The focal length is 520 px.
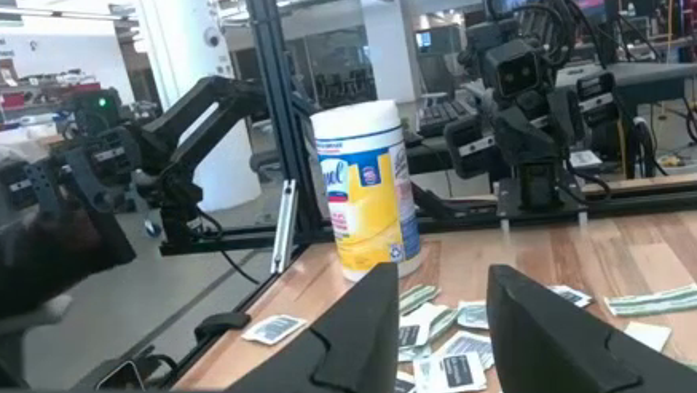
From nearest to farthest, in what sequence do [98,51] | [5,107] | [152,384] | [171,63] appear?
[152,384] < [171,63] < [5,107] < [98,51]

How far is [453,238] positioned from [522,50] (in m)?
0.267

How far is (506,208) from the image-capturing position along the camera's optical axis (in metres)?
0.692

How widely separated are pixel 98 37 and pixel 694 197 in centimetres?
524.3

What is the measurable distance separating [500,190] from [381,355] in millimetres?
688

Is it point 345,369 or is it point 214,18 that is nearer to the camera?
point 345,369

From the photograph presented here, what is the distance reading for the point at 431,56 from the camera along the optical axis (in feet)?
17.076

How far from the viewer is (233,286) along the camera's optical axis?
0.751m

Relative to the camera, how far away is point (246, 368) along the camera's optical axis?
1.584 ft

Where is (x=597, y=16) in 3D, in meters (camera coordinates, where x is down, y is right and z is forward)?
(-0.313, 0.434, 0.867)

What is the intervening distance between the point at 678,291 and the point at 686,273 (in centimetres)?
4.3

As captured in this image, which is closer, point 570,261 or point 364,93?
point 570,261

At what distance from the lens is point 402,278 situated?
1.980ft

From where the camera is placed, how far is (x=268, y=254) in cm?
78.2

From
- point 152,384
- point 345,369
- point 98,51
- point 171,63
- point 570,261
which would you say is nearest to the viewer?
point 345,369

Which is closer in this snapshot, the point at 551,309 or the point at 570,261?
the point at 551,309

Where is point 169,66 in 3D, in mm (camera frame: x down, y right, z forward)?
(-895, -1213, 3746)

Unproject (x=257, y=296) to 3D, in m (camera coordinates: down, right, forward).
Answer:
(0.117, -0.104, 0.632)

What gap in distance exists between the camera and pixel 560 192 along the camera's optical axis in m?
0.685

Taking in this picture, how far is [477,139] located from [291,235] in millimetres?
290

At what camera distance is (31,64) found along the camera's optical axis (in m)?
4.557

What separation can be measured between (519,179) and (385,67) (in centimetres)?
476.6

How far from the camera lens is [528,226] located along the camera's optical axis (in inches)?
26.74
